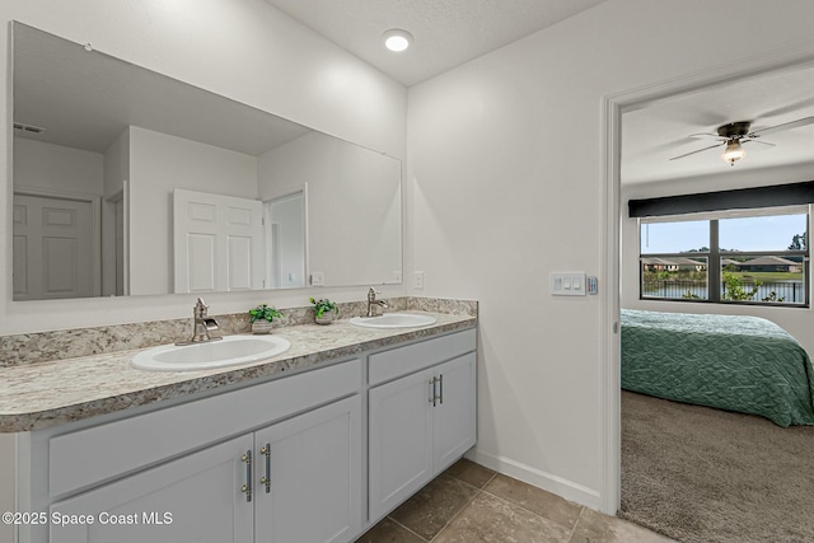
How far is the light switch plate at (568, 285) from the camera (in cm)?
188.3
